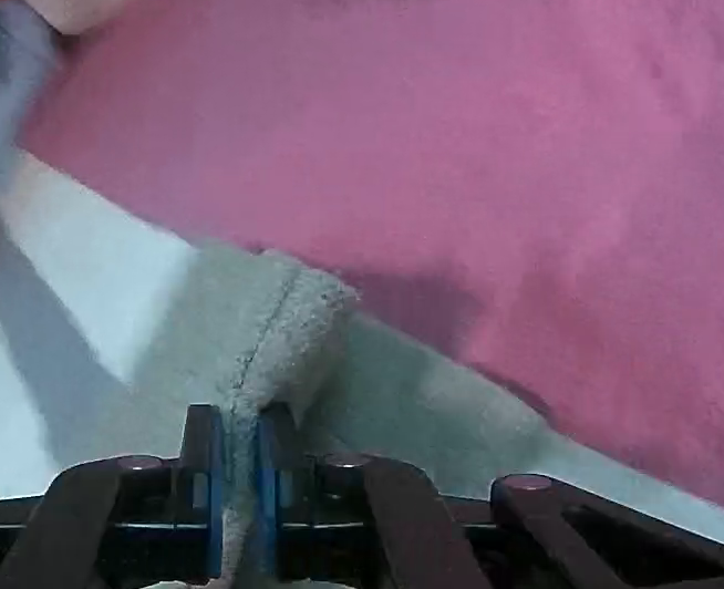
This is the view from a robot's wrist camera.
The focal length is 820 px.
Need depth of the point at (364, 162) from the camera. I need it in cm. 28.4
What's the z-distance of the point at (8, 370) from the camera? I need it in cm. 45.4
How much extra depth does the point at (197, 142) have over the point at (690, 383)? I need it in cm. 25.7
